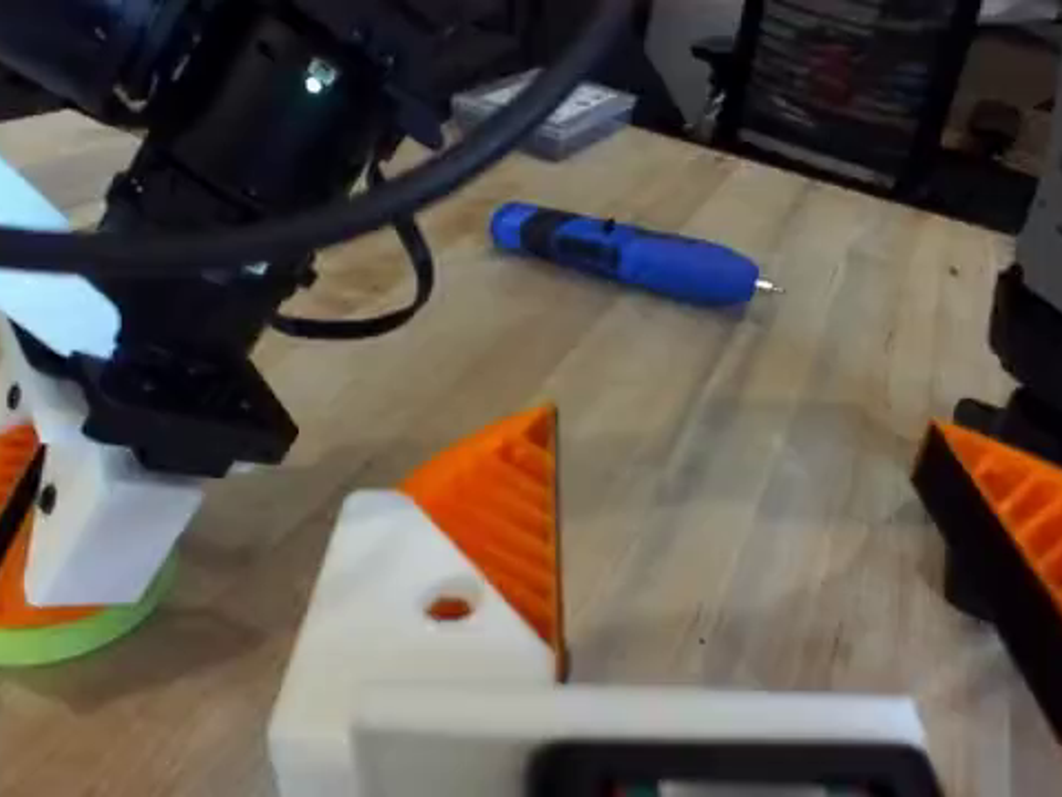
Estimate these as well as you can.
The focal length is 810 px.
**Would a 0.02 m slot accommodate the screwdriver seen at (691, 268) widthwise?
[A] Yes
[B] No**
[B]

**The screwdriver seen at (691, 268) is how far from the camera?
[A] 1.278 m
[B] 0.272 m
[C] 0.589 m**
[C]

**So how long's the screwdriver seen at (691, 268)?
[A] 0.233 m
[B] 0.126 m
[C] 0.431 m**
[A]

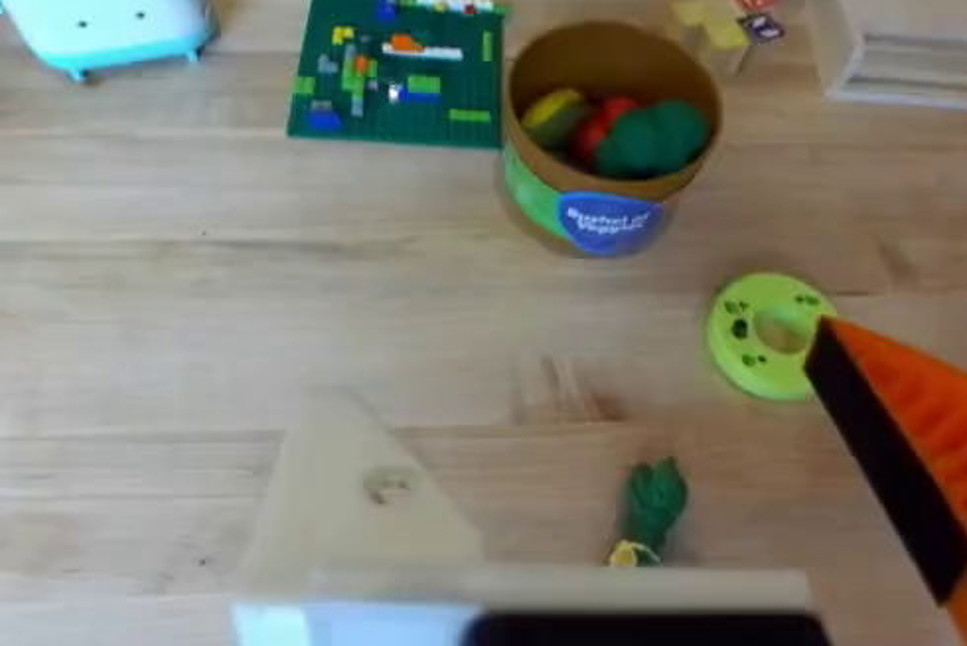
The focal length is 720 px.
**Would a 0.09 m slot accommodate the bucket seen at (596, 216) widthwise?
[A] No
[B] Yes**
[A]

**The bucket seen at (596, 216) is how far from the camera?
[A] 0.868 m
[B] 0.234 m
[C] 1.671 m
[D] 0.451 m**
[D]

